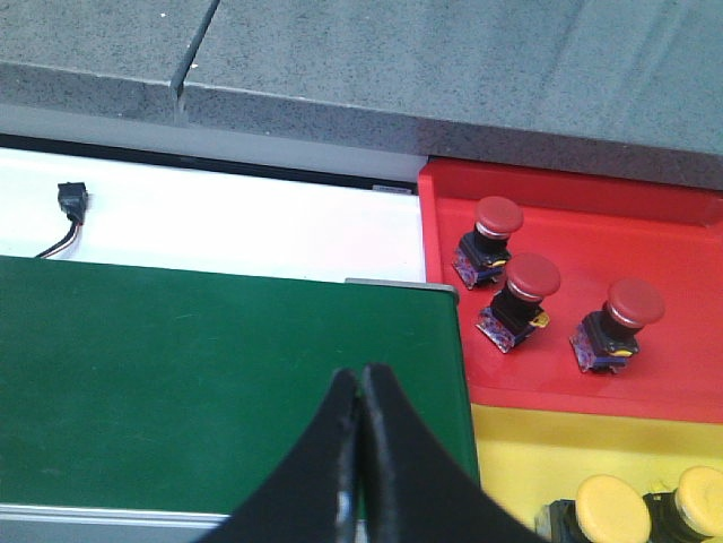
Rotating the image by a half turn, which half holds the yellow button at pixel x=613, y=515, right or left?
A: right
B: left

B

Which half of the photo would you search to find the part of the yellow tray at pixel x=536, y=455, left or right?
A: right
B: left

A

